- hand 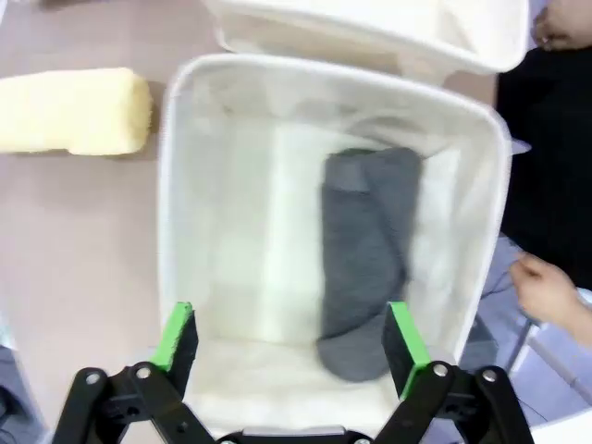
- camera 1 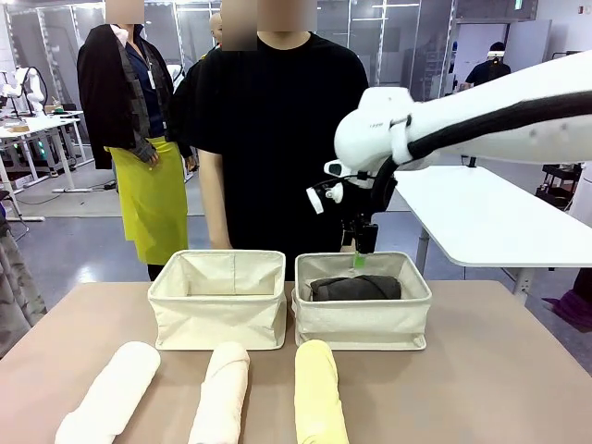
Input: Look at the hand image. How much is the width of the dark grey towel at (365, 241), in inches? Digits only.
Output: 2.7
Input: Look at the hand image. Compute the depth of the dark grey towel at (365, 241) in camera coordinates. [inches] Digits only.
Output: 9.7
